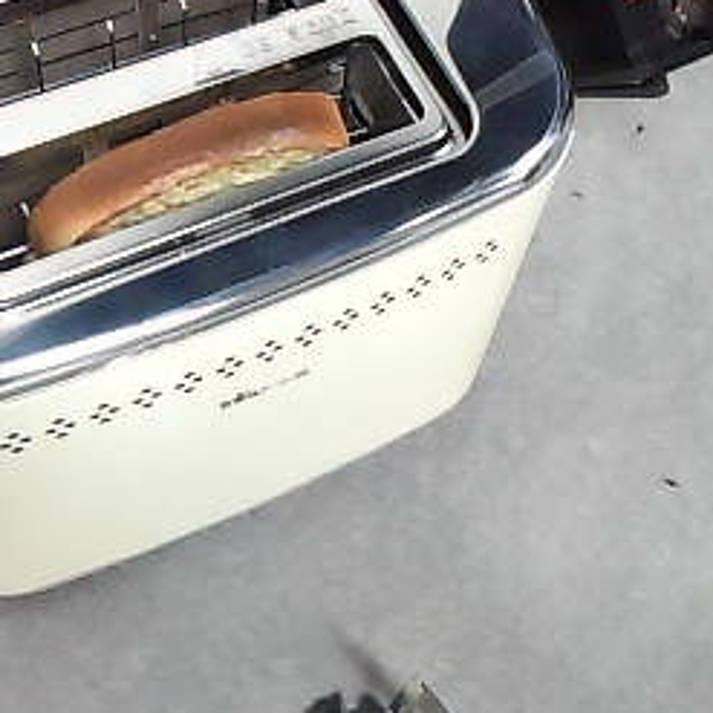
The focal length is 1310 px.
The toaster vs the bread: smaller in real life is the bread.
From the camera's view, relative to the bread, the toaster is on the left.
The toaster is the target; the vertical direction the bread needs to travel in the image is down.
